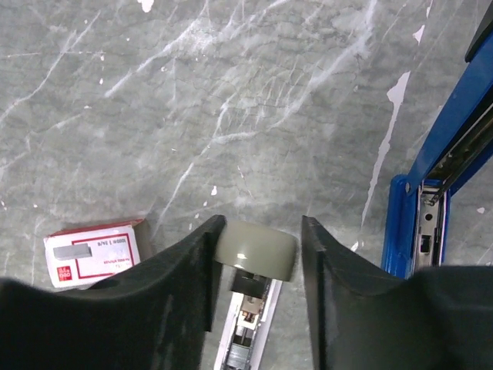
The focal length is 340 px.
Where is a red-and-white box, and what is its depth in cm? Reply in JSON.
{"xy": [91, 252], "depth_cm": 22.6}
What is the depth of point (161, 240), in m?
0.236
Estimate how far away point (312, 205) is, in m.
0.223
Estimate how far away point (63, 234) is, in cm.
22.8
